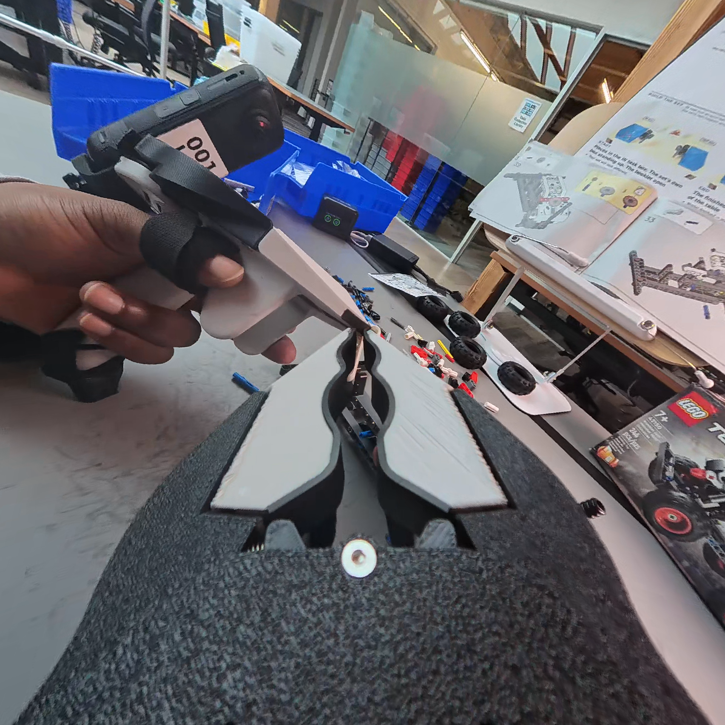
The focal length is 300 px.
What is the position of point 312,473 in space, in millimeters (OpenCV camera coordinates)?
(-12, 26, 70)

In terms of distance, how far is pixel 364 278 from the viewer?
51.8 centimetres

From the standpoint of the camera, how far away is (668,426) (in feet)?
1.149

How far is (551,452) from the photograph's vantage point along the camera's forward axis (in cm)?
37.5

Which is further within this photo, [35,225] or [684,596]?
[684,596]

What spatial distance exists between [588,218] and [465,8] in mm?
5313

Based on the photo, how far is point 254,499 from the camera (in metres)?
0.065

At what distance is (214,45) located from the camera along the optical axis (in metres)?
2.674

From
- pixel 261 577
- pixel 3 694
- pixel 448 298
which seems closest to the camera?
pixel 261 577

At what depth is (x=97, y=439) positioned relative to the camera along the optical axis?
0.565 feet

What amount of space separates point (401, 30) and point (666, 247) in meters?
5.947

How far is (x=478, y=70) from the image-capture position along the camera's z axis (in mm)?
3674

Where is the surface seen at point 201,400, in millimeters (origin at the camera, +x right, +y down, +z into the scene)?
(-115, 27, 218)

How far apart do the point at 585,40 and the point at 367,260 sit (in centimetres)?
438.3

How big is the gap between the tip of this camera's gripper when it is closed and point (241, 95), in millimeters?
160

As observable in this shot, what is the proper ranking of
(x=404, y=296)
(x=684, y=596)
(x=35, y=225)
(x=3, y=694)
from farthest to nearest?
1. (x=404, y=296)
2. (x=684, y=596)
3. (x=35, y=225)
4. (x=3, y=694)

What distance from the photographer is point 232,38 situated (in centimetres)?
361.2

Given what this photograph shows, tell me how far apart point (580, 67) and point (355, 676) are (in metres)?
4.560

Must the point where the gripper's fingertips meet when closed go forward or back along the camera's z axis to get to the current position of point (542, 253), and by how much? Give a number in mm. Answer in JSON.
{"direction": "forward", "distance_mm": 254}

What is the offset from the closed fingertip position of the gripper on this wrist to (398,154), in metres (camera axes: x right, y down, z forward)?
(0.567, -3.225, 4.579)

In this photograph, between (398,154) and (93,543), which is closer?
(93,543)

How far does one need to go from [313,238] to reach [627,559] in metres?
0.601

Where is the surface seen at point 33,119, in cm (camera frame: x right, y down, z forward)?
(-44.3, -32.6, 40.9)

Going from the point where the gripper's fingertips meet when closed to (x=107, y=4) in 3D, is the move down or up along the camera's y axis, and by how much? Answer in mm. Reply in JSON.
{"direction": "up", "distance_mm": 2324}

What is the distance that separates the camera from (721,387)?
70.45 inches

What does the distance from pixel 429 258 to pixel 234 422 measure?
4.049 metres
